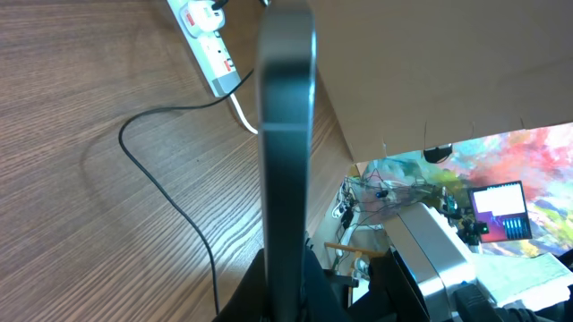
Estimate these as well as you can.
Question: Estimate how far the white power strip seen at (x=208, y=45) lies from pixel (x=469, y=225) in the physical scene. Use m. Leave out the unit.
Answer: 1.855

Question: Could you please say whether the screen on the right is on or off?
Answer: It is on

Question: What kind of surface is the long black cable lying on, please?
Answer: A brown wood-grain surface

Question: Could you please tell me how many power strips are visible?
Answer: One

